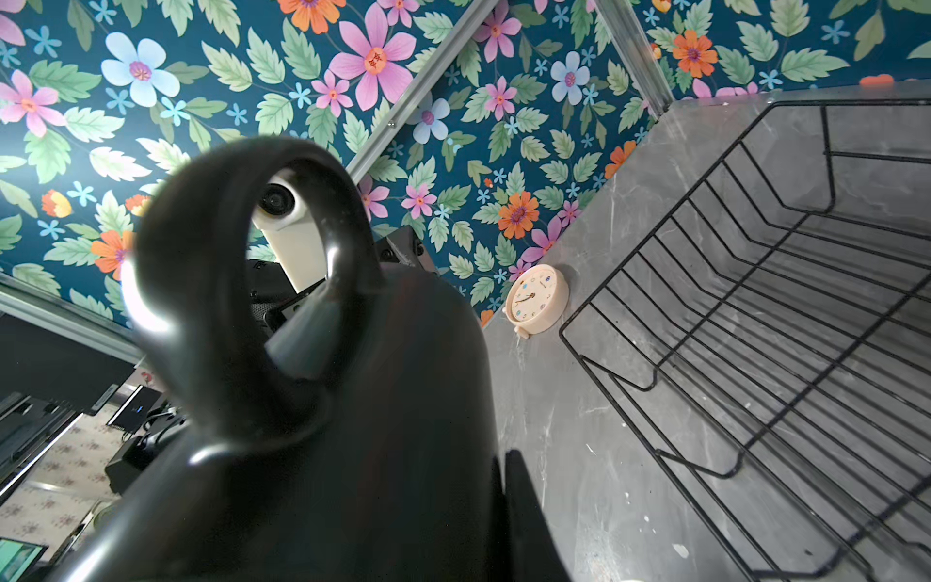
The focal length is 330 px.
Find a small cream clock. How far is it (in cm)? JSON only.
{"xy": [536, 299], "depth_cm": 60.1}
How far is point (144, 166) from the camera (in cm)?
52.4
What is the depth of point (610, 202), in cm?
64.6
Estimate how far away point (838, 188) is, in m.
0.37
